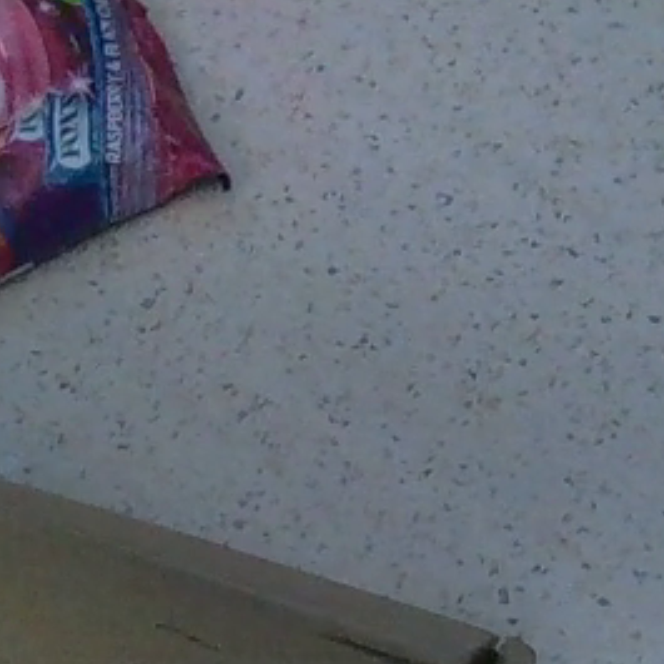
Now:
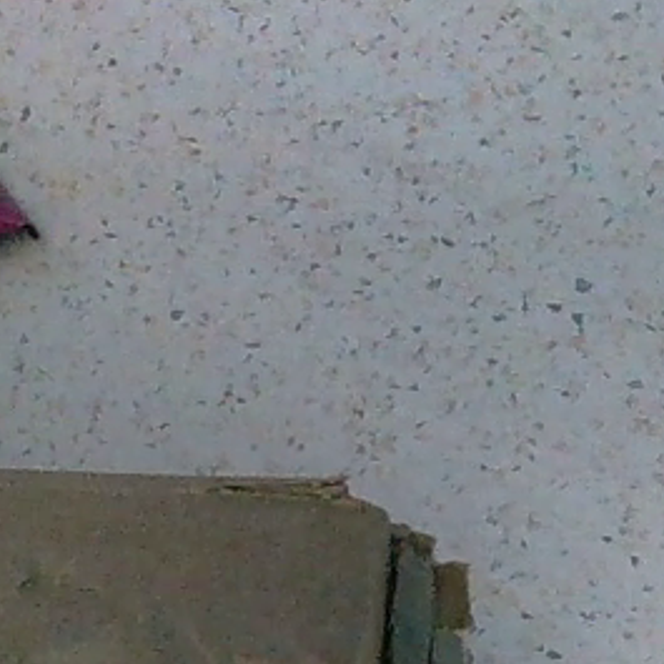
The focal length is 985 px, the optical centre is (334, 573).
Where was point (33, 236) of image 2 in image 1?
[225, 188]
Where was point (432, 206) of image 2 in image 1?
[565, 223]
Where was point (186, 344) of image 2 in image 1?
[336, 295]
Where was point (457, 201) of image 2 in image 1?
[586, 222]
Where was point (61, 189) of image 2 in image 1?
[256, 157]
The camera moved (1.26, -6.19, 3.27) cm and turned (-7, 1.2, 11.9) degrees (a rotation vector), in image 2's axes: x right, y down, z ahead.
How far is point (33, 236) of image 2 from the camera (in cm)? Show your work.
Same point in image 1: (225, 188)
Lens distortion: small
Corrected for the turn = (225, 188) rotated by (7, -1.2, -11.9) degrees = (103, 77)
Disparity in y = 77 − 236 = -159 px
Pixels from centre = 77 − 573 = -496 px
Depth = (focal length × move down − pixels from centre × move ahead) ÷ disparity = (985 × (-6.19) − (-496) × 3.27) ÷ (-159) = (-6097.15 − (-1621.92)) ÷ (-159) = -4475.23 ÷ (-159) = 28.1 cm
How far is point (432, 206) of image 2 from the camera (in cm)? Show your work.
Same point in image 1: (565, 223)
Lens distortion: small
Corrected for the turn = (565, 223) rotated by (7, -1.2, -11.9) degrees = (462, 42)
Disparity in y = 42 − 206 = -164 px
Pixels from centre = 42 − 573 = -531 px
Depth = (focal length × move down − pixels from centre × move ahead) ÷ disparity = (985 × (-6.19) − (-531) × 3.27) ÷ (-164) = (-6097.15 − (-1736.37)) ÷ (-164) = -4360.78 ÷ (-164) = 26.6 cm
